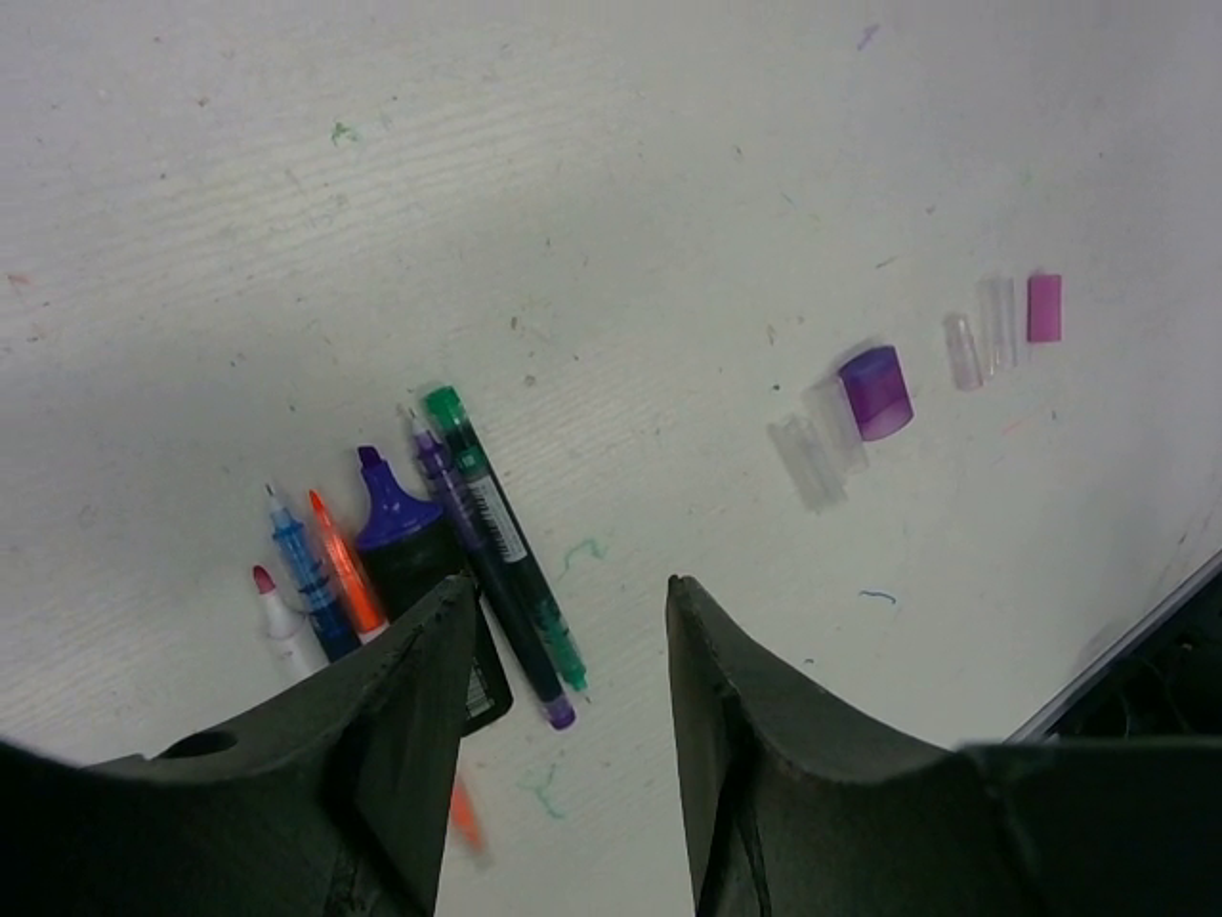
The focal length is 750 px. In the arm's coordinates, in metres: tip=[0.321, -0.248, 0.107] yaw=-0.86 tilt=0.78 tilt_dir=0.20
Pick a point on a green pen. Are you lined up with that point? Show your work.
Green pen: pixel (443, 402)
Where the gripper would land if lowered straight down: (463, 497)
Offset right in the picture: about -0.004 m
Offset up in the picture: about 0.029 m
Picture right, in the arm's axes = (cos(yaw), sin(yaw)) = (cos(-0.86), sin(-0.86)) = (0.652, -0.758)
Picture up, in the arm's axes = (-sin(yaw), cos(yaw)) = (0.758, 0.652)
Move = offset right * picture right + offset up * picture up = -0.004 * (0.652, -0.758) + 0.029 * (0.758, 0.652) = (0.019, 0.022) m
Goal = tip + move = (0.321, -0.248) + (0.019, 0.022) = (0.340, -0.226) m
Distance to move = sqrt(0.019^2 + 0.022^2) = 0.029 m
Lined up (within 0.02 m)? 0.029 >= 0.02, so no
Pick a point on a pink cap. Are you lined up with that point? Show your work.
Pink cap: pixel (1041, 285)
Where the gripper would land if lowered straight down: (463, 497)
Offset right in the picture: about 0.273 m
Offset up in the picture: about 0.072 m
Picture right, in the arm's axes = (cos(yaw), sin(yaw)) = (cos(-0.86), sin(-0.86)) = (0.652, -0.758)
Picture up, in the arm's axes = (-sin(yaw), cos(yaw)) = (0.758, 0.652)
Move = offset right * picture right + offset up * picture up = 0.273 * (0.652, -0.758) + 0.072 * (0.758, 0.652) = (0.233, -0.160) m
Goal = tip + move = (0.321, -0.248) + (0.233, -0.160) = (0.554, -0.408) m
Distance to move = sqrt(0.233^2 + (-0.160)^2) = 0.283 m
Lined up (within 0.02 m)? 0.283 >= 0.02, so no
